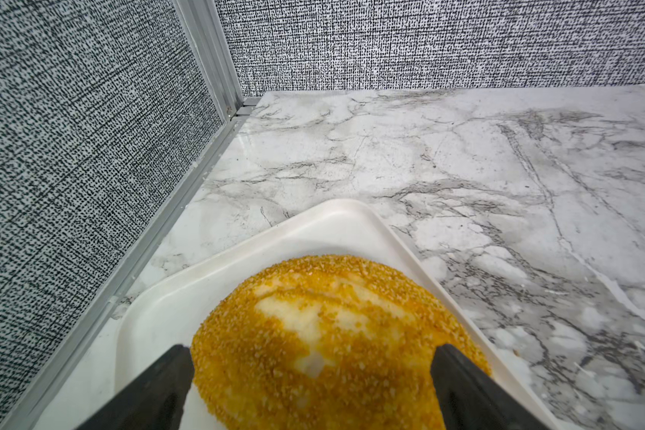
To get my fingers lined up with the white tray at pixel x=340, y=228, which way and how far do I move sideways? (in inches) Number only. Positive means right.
+1.2
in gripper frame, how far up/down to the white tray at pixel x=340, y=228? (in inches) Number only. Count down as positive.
+1.1
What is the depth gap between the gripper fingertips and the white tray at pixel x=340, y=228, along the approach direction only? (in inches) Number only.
5.3
